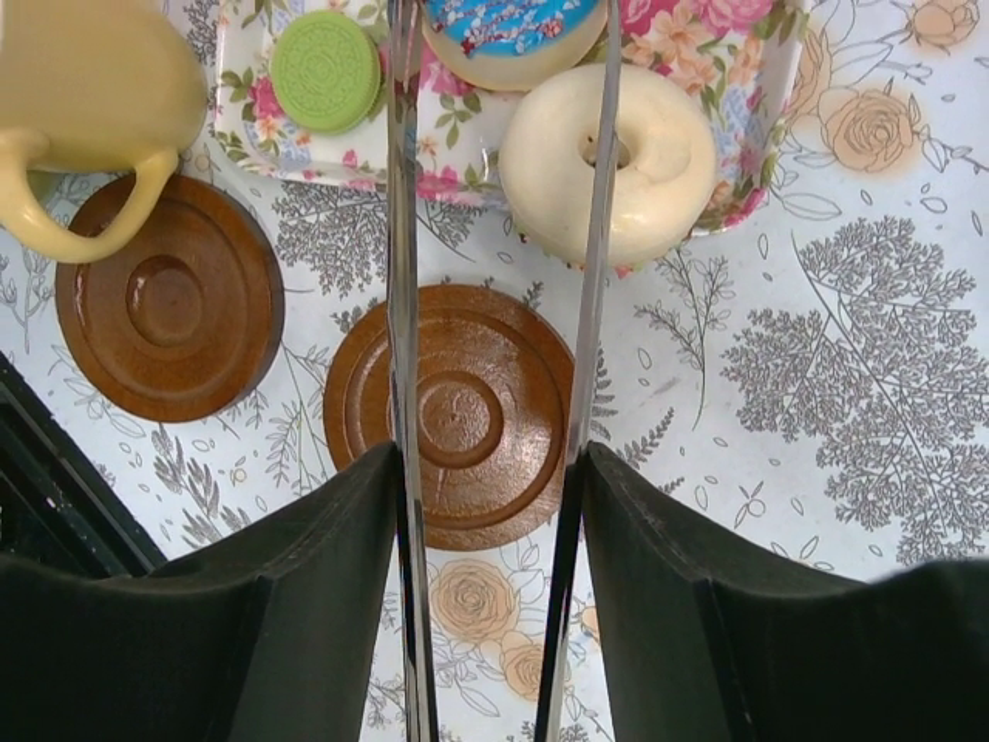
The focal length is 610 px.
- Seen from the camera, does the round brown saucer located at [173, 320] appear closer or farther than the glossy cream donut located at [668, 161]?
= farther
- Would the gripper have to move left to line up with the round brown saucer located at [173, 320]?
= yes
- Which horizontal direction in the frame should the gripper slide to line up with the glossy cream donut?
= right
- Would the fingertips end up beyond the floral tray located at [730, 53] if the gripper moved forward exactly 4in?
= no
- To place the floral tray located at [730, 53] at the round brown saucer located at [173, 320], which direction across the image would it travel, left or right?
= left
